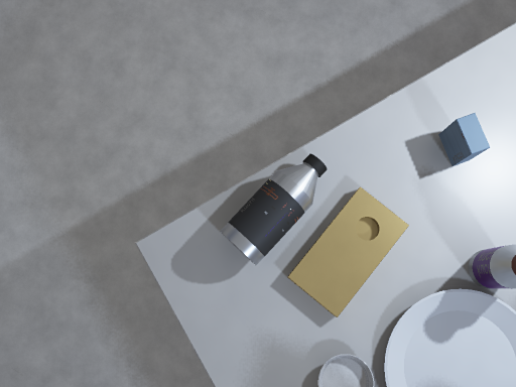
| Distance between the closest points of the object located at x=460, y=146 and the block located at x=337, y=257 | 10.4 cm |
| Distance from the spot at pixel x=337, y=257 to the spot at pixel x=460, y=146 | 20.6 cm |
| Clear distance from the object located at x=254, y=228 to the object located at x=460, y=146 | 16.3 cm |
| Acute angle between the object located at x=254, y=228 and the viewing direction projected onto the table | 45° |
